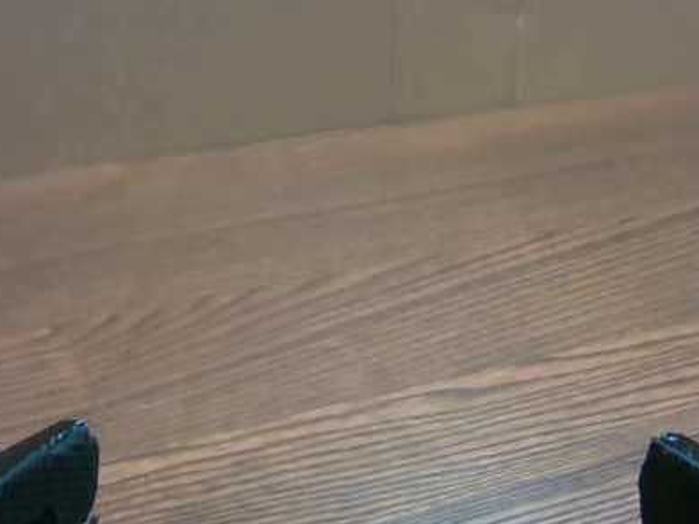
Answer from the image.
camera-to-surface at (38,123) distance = 55.4cm
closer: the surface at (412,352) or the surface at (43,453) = the surface at (43,453)
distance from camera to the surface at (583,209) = 47.3cm
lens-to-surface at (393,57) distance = 60.3cm
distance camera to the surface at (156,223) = 48.7cm
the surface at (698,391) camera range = 31.0cm
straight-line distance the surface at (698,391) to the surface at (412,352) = 16.0cm
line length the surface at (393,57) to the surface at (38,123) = 35.3cm
